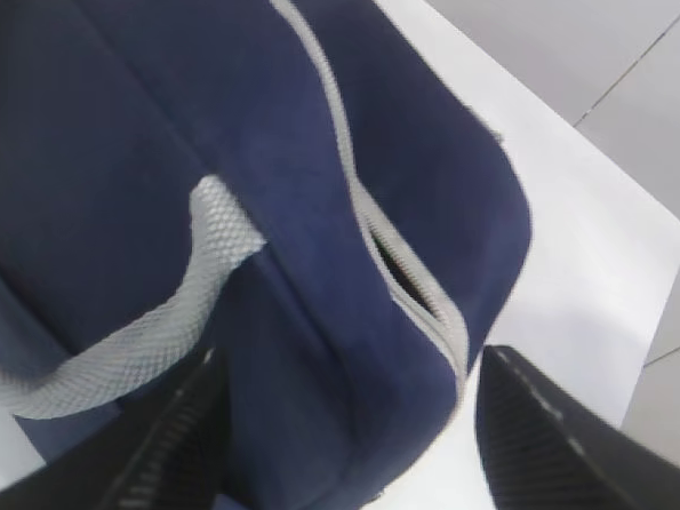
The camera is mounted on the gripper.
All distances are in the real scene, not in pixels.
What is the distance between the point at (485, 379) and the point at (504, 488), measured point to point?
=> I get 2.0 cm.
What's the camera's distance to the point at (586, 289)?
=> Roughly 52.5 cm.
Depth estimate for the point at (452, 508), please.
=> About 35.0 cm from the camera.
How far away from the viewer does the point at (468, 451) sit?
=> Depth: 37.8 cm.
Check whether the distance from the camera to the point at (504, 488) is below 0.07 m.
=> No
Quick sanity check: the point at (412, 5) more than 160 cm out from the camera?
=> No
